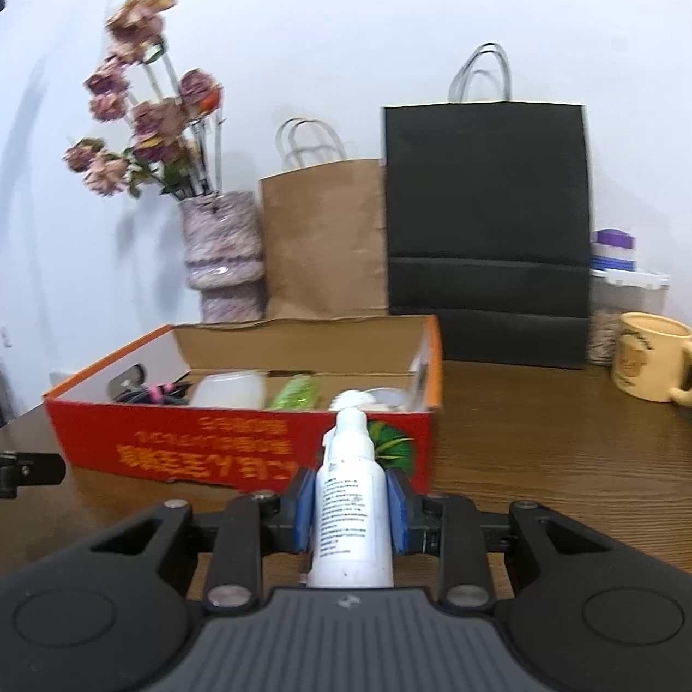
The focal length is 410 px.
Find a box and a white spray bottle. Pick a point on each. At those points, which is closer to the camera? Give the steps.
Box: pixel (247, 451), depth ≈ 26.1 cm
White spray bottle: pixel (350, 512), depth ≈ 10.9 cm
Depths: 10.9 < 26.1
Answer: white spray bottle
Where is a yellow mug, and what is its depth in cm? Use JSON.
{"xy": [656, 345], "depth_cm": 33.7}
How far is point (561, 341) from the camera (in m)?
0.450
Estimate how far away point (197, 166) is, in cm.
56.1
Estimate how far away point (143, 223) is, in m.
0.760
